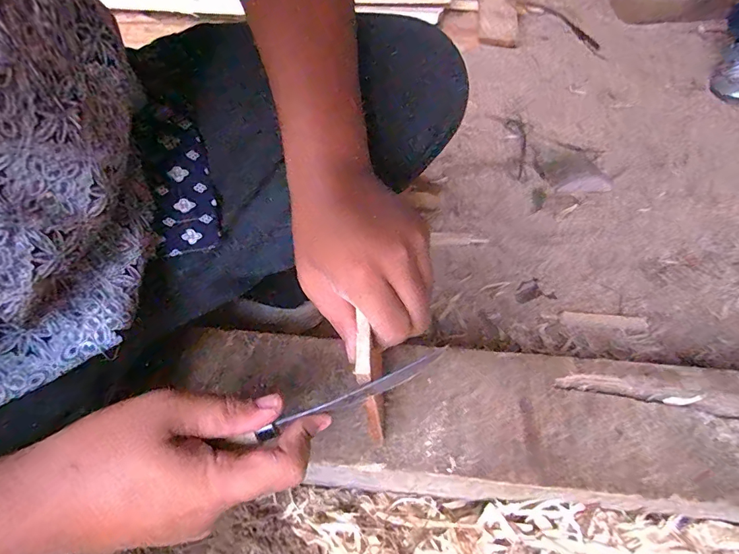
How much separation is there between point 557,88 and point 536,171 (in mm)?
384

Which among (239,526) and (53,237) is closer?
(53,237)

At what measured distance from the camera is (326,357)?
0.405 m

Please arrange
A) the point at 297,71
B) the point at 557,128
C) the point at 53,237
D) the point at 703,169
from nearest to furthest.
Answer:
the point at 53,237 → the point at 297,71 → the point at 703,169 → the point at 557,128

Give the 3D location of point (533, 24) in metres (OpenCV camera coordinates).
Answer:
(0.499, -0.770, 1.312)

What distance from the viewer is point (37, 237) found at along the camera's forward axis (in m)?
0.211

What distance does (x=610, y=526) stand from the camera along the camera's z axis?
14.87 inches

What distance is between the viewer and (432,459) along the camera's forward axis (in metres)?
0.360

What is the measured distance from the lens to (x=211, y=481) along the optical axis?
215 mm

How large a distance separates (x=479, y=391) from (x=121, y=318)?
293mm

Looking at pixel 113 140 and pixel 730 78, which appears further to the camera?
pixel 730 78

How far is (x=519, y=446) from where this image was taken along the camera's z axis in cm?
36.6

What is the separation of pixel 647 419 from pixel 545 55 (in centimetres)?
115.4

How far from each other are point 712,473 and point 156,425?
16.47 inches

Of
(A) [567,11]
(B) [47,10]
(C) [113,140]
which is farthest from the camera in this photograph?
(A) [567,11]

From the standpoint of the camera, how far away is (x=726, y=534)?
0.382m

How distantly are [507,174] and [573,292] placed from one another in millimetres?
330

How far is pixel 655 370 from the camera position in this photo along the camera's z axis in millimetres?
401

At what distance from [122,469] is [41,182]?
0.469 ft

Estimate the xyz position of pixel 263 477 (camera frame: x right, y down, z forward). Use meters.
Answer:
(-0.054, 0.103, 0.221)

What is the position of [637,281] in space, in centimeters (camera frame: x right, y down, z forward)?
(42.1, 0.8, 67.9)

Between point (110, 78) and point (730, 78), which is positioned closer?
point (110, 78)

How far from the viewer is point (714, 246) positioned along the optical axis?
71.9cm
